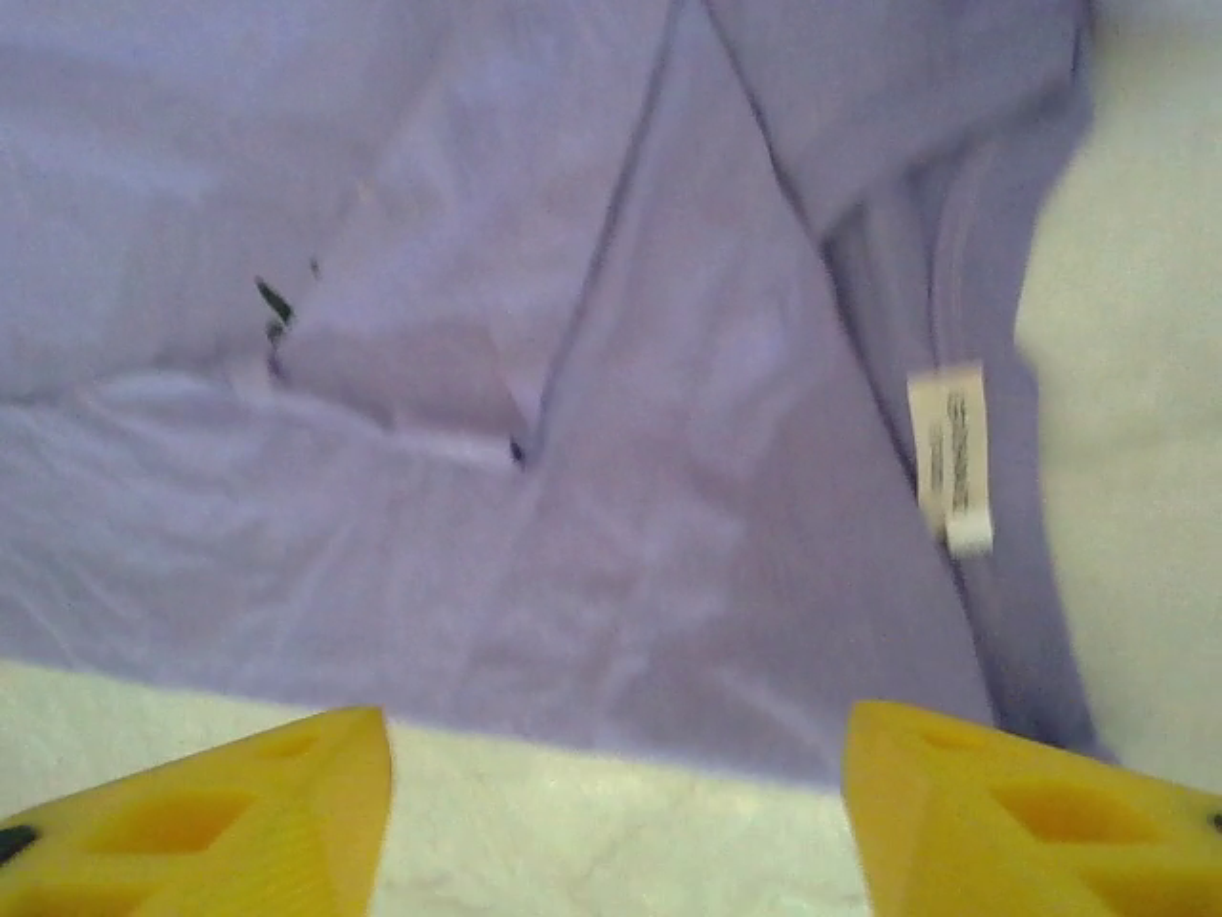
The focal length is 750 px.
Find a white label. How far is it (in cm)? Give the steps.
Position in the image: (949, 459)
Endpoints: (944, 367), (959, 556)
Apparent span = √((959 - 944)² + (556 - 367)²) = 190 px
Physical span ≈ 4.8 cm
Distance = focal length · physical span / apparent span = 750 · 4.8 / 190 = 18.9 cm
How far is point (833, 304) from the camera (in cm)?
19.5
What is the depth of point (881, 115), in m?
0.18
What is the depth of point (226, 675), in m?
0.31
